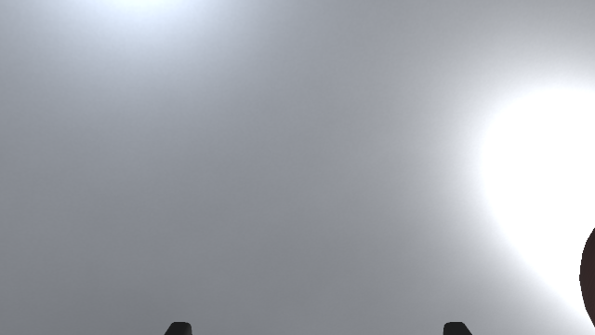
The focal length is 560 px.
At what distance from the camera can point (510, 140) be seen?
0.516 ft

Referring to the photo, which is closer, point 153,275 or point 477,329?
point 153,275

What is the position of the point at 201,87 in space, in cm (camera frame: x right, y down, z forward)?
(-2.2, -1.8, 12.8)

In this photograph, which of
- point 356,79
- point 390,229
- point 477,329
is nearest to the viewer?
point 356,79

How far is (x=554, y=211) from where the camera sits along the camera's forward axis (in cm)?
17.7

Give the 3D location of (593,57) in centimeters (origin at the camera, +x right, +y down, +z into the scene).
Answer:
(7.8, -2.9, 14.8)

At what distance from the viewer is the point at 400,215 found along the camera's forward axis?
16.3cm

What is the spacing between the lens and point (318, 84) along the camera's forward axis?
0.442 ft

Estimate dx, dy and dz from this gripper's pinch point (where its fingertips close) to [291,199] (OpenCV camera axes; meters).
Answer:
(-0.007, -0.035, 0.000)

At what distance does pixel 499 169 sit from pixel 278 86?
2.86 inches

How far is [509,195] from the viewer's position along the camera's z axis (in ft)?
0.55

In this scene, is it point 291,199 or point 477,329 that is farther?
point 477,329

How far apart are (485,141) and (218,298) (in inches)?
3.50

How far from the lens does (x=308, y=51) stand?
5.10 inches

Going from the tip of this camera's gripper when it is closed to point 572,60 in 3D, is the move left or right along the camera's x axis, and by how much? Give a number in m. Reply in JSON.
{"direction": "right", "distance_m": 0.067}

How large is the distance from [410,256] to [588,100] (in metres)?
0.07

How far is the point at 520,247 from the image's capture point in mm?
182

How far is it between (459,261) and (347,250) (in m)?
0.04

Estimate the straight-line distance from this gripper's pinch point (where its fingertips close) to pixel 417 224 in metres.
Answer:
0.04

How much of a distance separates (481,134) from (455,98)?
0.01 meters

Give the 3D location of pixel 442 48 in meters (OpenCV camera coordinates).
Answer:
(0.036, -0.029, 0.137)

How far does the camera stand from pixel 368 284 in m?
0.18

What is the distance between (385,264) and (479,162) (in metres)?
0.04

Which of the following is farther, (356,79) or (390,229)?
(390,229)

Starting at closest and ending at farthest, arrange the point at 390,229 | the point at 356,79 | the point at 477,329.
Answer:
the point at 356,79 → the point at 390,229 → the point at 477,329

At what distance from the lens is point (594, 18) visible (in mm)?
142
